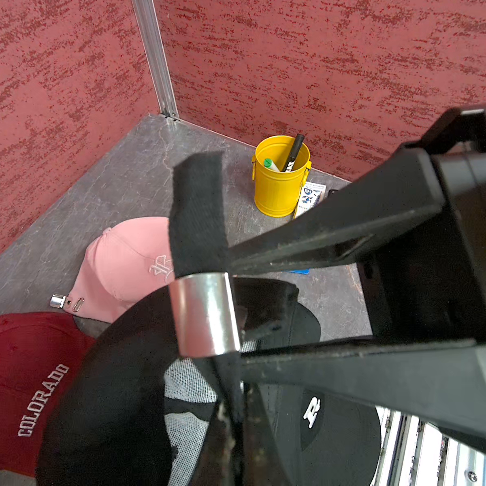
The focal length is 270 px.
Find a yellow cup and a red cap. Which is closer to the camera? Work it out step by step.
Yellow cup: pixel (277, 186), depth ≈ 48.9 cm
Red cap: pixel (7, 373), depth ≈ 31.7 cm
Compare the depths: 31.7 < 48.9
Closer to the camera: red cap
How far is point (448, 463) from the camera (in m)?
0.344
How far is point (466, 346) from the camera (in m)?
0.075
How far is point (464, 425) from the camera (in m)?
0.073
